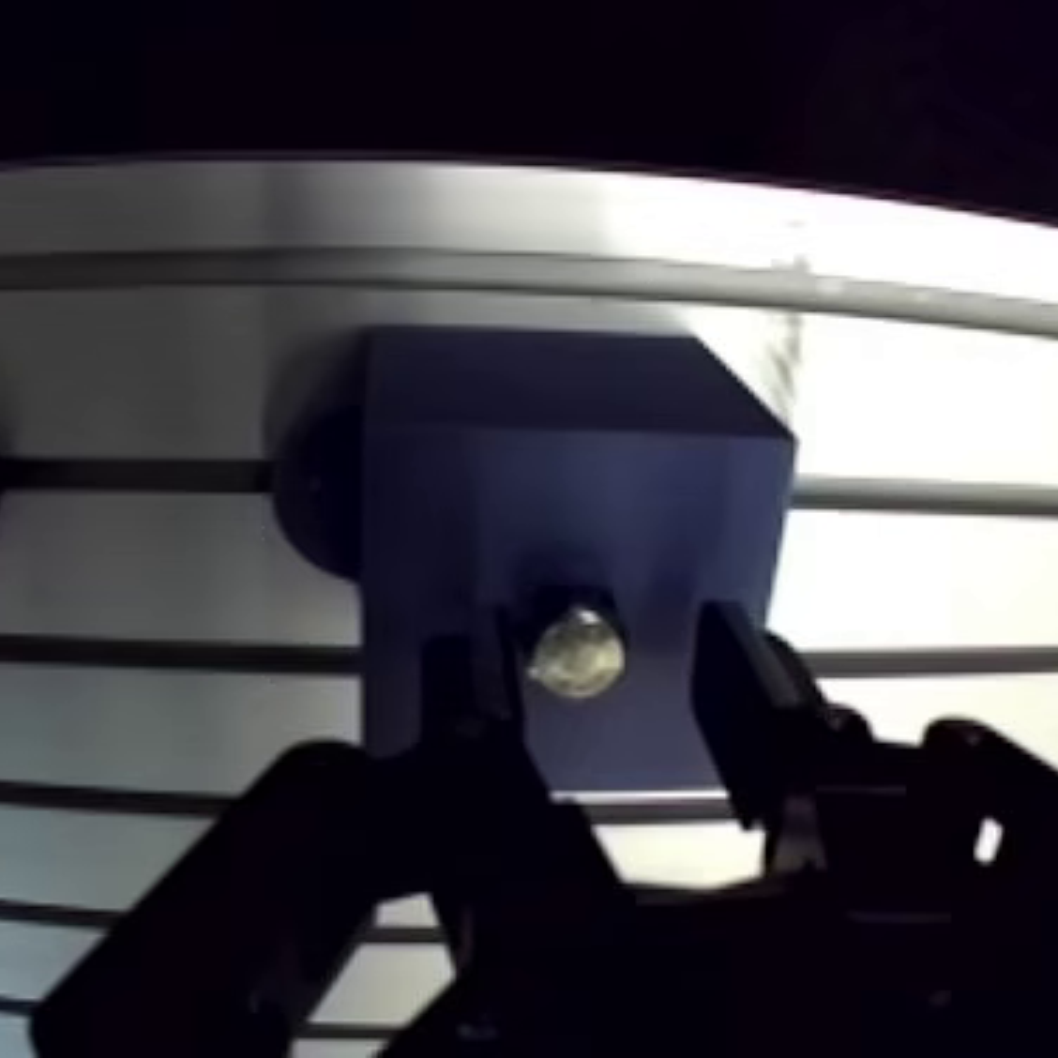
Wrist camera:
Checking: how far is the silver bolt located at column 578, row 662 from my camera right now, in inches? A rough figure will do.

Estimated at 7 in.

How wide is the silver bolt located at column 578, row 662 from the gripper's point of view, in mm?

The silver bolt located at column 578, row 662: about 15 mm.

